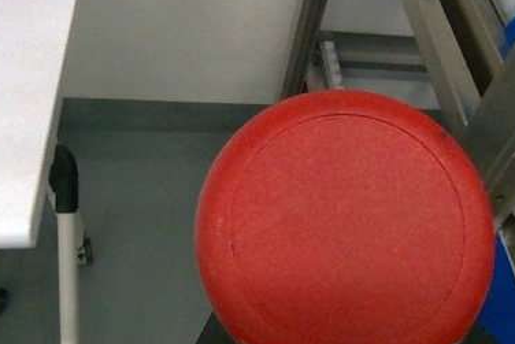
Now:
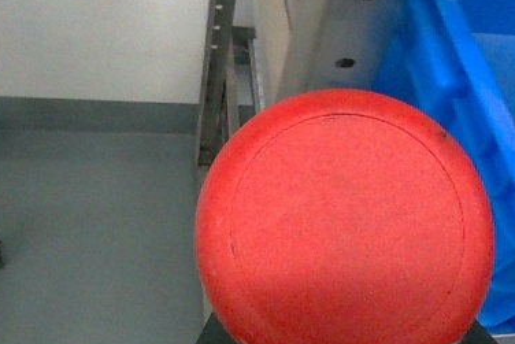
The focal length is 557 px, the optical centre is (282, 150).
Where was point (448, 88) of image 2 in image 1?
out of view
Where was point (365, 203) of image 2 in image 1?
moved
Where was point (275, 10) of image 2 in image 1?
[436, 18]
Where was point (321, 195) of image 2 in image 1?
moved
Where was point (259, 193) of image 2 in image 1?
moved
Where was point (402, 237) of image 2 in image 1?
moved
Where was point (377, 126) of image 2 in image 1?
moved
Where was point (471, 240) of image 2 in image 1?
on the gripper
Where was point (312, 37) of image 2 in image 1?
out of view
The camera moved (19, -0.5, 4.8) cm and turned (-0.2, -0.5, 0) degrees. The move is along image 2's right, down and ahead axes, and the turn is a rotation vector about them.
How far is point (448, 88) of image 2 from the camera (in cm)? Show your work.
In image 1: out of view, so can't triangulate
Estimated depth ≈ 32.7 cm
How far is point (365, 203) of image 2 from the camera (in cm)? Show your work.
In image 1: it moved, so can't triangulate
Estimated depth ≈ 6.7 cm
